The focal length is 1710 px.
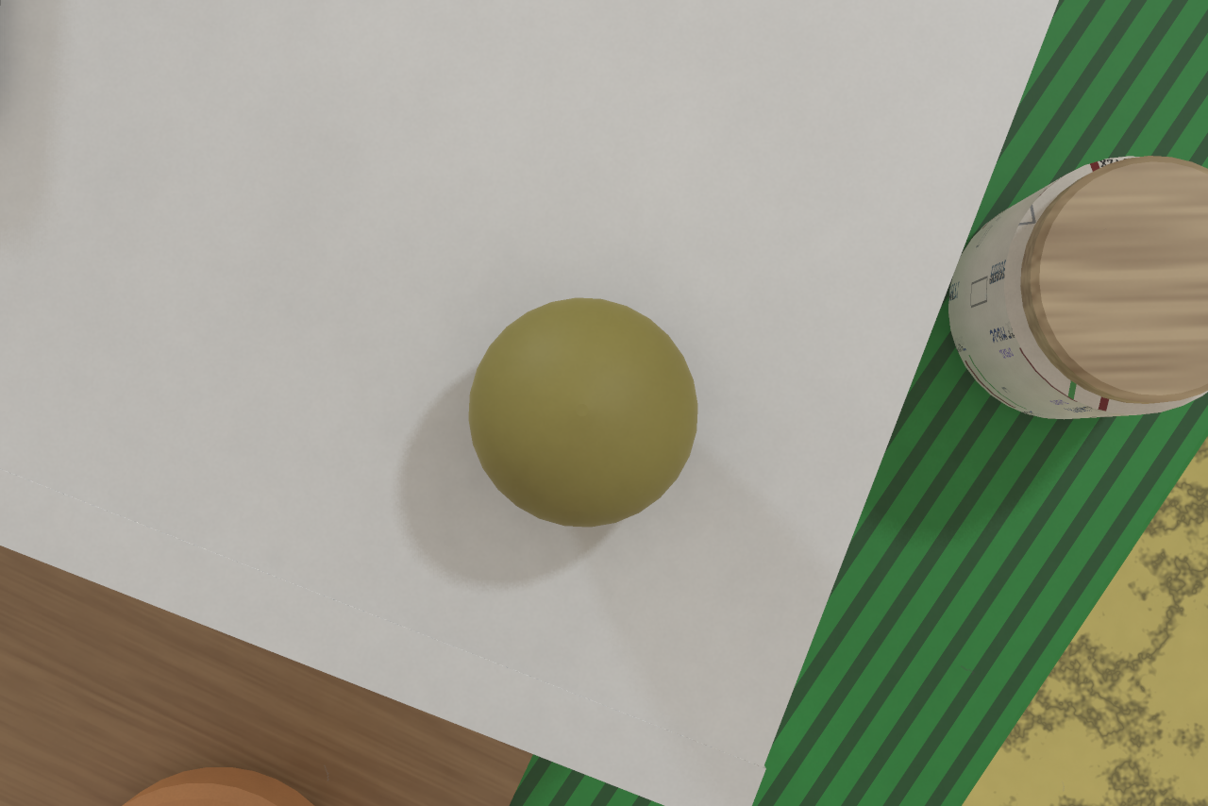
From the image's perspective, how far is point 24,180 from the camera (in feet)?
1.042

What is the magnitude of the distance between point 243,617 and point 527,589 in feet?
0.173

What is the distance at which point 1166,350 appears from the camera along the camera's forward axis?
0.467 meters

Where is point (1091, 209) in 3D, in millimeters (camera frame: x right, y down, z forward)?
(134, -53, 468)

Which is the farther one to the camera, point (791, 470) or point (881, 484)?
point (881, 484)

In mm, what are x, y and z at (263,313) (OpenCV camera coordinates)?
(-63, -17, 317)

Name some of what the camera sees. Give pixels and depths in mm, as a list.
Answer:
- ball (583, 412): 277 mm

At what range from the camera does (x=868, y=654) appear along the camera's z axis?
569mm

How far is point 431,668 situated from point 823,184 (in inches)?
4.55

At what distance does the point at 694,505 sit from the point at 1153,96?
33.1 centimetres

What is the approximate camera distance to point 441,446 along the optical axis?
12.46 inches

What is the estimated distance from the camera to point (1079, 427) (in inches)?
22.47

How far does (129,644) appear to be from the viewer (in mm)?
568

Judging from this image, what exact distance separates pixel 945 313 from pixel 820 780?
0.161m

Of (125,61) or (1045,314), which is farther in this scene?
(1045,314)

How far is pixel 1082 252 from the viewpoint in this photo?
1.534 ft

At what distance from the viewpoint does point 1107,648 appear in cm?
148.3

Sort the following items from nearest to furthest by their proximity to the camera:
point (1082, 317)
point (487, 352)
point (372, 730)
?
point (487, 352)
point (1082, 317)
point (372, 730)
